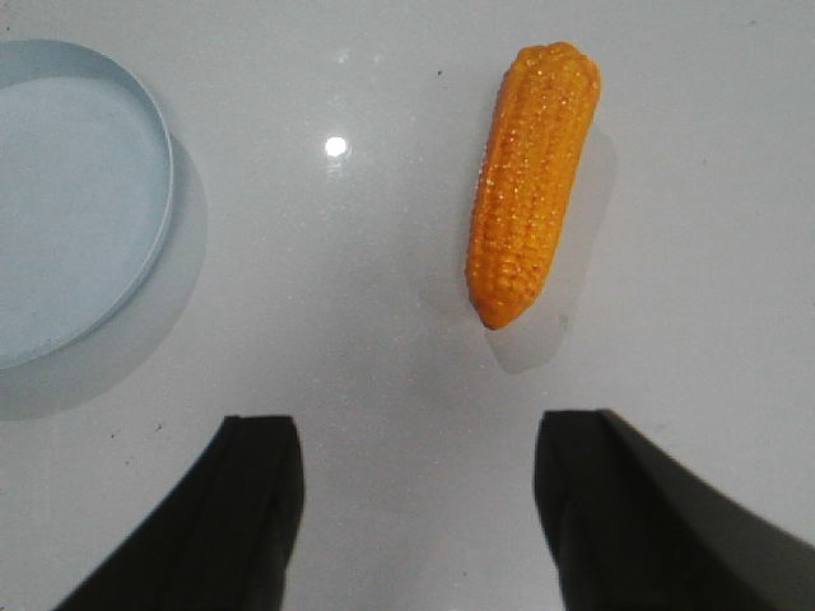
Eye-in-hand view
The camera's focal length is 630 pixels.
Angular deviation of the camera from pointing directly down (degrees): 17 degrees
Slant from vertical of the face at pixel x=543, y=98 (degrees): 83 degrees
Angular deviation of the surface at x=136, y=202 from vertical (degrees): 90 degrees
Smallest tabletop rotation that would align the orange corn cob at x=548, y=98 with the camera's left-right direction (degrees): 72 degrees
